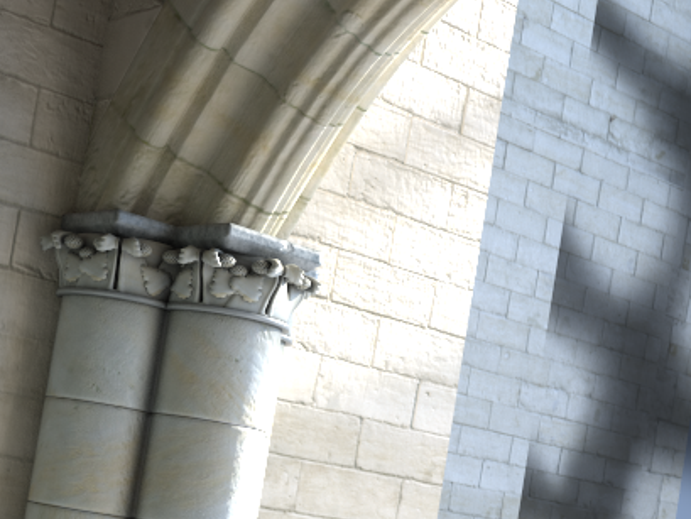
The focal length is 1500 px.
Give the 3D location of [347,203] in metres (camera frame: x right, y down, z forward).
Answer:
(0.00, -0.14, 3.90)

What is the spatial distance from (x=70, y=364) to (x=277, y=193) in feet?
1.88

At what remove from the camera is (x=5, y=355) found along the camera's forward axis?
3199 millimetres

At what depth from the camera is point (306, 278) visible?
329cm

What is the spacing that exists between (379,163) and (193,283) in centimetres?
96

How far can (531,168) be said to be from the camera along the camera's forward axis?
737cm

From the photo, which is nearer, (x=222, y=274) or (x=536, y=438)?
(x=222, y=274)

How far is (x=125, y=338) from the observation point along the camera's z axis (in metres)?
3.16

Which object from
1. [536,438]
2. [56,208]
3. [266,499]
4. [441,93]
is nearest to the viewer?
[56,208]

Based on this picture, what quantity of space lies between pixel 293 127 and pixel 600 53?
1944 mm

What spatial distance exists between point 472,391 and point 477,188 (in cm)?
295

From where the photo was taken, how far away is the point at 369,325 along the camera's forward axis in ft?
12.9

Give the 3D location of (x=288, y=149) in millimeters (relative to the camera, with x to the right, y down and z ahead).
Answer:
(-122, -227, 3178)

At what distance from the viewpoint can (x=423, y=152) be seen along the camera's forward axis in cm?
409

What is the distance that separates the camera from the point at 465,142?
4.20 meters

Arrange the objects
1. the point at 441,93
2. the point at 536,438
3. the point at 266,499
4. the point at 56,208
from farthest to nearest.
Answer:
the point at 536,438 → the point at 441,93 → the point at 266,499 → the point at 56,208

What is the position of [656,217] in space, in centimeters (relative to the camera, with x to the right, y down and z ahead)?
(90, -12, 454)

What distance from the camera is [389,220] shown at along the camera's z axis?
13.1ft

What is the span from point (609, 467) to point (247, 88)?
185cm

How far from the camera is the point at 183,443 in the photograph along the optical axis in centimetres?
311

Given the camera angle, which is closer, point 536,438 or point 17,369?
point 17,369

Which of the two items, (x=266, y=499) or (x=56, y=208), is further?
(x=266, y=499)

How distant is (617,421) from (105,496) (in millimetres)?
1869
